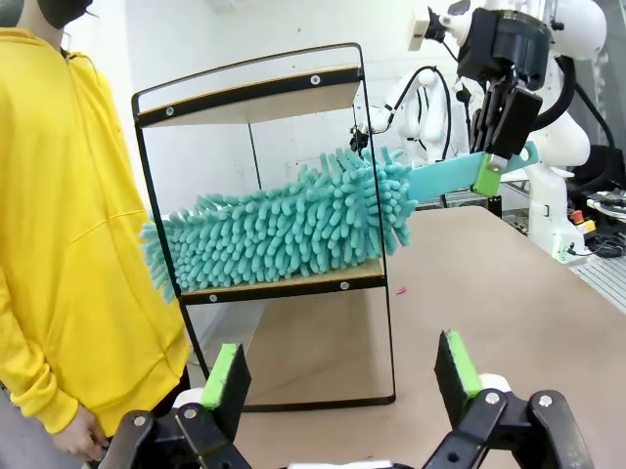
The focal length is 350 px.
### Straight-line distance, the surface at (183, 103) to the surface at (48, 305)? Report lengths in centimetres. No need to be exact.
Estimated: 33 centimetres.

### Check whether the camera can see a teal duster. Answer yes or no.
yes

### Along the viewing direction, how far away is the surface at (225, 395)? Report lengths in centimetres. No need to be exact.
Depth: 11 centimetres.

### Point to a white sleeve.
I don't see a white sleeve.

